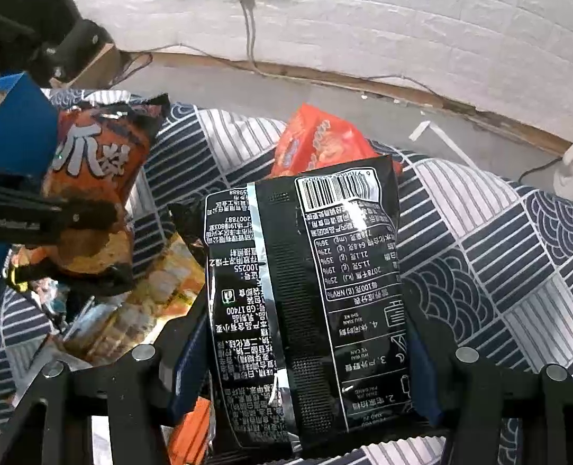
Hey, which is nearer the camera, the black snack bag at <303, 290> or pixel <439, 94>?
The black snack bag at <303, 290>.
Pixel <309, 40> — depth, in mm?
697 millimetres.
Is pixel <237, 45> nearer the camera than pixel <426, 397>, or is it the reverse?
Pixel <426, 397>.
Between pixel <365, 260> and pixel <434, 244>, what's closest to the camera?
Pixel <365, 260>.
